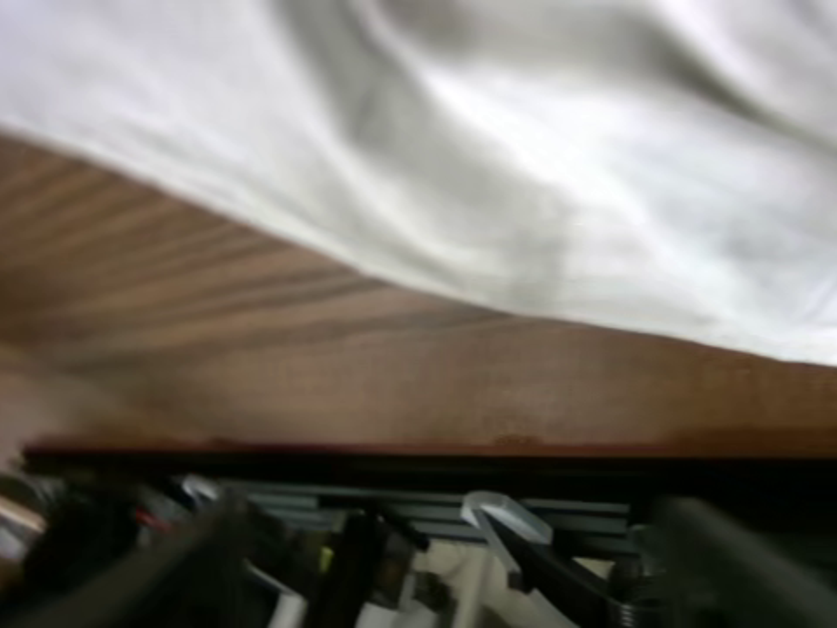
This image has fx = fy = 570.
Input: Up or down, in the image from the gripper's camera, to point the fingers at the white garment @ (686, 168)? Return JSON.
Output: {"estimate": "up"}
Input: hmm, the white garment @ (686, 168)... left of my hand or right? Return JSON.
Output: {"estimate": "right"}
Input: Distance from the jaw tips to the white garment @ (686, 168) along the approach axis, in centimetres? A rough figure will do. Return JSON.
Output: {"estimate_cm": 5}
